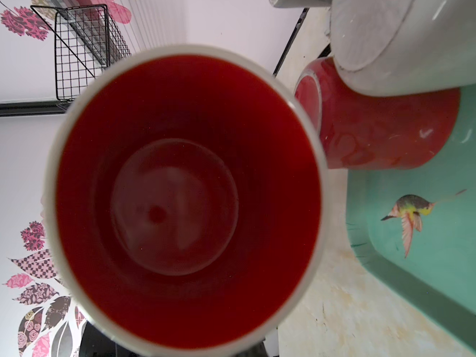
<question>You're trying to reach the green tray @ (x=456, y=277). Move left or right?
A. right
B. left</question>
<answer>A</answer>
<question>gripper pushed 3.1 cm where it points... still short of the green tray @ (x=456, y=277)?
A. No
B. Yes</question>
<answer>B</answer>
